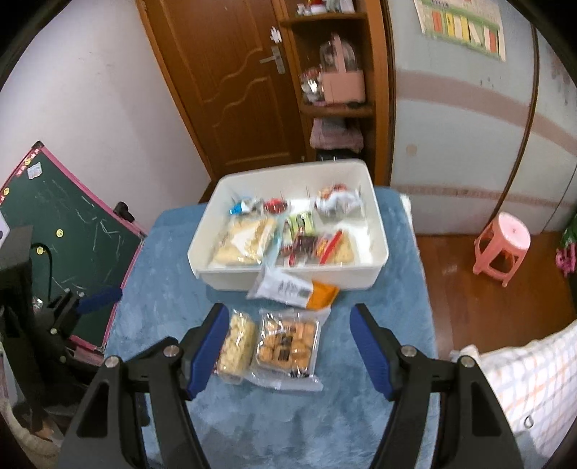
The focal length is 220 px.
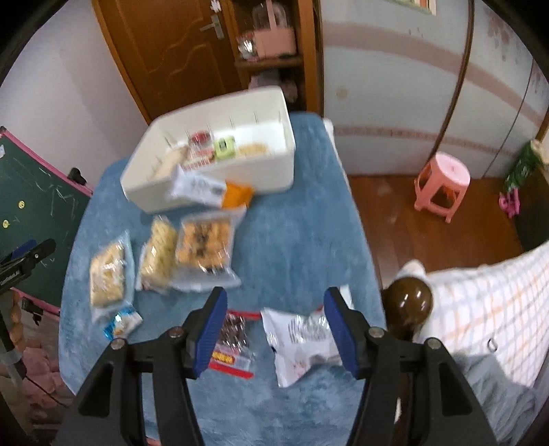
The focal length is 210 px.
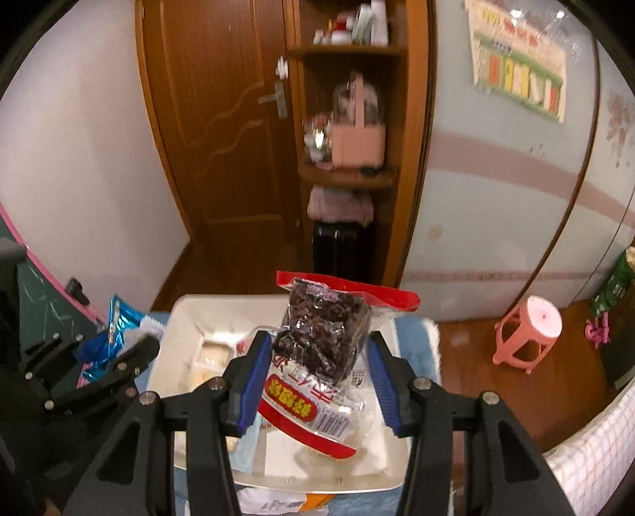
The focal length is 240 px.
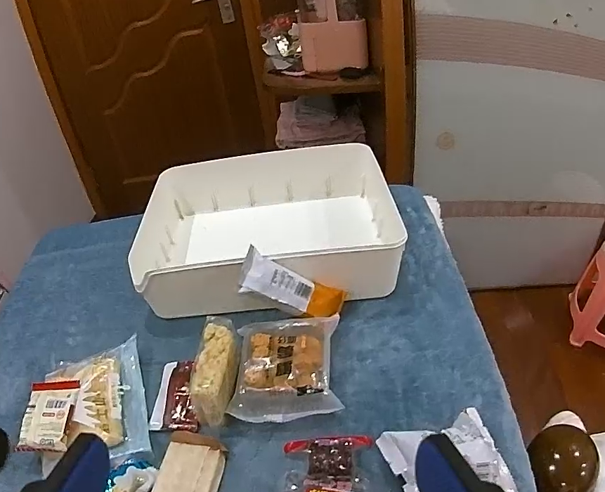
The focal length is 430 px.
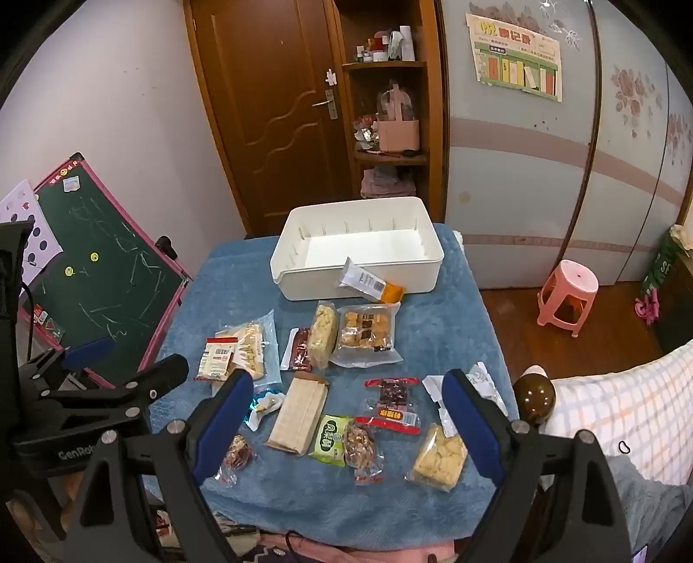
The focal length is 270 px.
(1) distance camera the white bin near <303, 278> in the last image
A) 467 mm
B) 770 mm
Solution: A
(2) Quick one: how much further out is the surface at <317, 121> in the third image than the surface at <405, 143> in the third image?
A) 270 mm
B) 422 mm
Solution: B
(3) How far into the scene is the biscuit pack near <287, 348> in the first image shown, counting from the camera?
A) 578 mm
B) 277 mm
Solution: B
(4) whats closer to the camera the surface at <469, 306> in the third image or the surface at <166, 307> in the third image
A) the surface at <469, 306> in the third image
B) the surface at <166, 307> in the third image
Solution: A
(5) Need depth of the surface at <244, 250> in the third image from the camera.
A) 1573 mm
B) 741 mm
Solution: A
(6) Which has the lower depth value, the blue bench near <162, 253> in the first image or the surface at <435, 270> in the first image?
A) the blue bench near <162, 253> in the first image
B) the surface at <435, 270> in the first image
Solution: A
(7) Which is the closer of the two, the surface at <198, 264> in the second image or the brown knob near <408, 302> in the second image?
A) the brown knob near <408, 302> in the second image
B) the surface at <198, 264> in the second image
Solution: B
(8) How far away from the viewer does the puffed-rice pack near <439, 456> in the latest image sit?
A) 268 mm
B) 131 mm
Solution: A
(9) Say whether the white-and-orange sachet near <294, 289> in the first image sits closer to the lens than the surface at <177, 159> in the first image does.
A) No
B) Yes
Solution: B
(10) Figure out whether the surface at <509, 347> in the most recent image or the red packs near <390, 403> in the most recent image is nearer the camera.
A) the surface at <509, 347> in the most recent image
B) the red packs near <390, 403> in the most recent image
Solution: B
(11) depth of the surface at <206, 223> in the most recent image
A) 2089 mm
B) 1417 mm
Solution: B
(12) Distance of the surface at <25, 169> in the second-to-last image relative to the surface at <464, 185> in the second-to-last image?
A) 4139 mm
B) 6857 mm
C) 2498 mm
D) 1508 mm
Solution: D
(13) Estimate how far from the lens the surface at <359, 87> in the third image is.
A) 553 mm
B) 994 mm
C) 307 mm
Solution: A
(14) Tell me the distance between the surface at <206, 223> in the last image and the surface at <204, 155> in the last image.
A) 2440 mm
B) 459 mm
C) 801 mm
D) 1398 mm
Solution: B
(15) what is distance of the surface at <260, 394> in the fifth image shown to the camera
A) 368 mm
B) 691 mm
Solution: A
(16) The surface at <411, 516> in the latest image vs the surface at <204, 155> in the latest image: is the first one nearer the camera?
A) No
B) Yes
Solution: B
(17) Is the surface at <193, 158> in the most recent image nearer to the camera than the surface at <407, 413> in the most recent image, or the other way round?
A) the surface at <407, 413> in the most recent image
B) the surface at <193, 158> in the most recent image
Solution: A
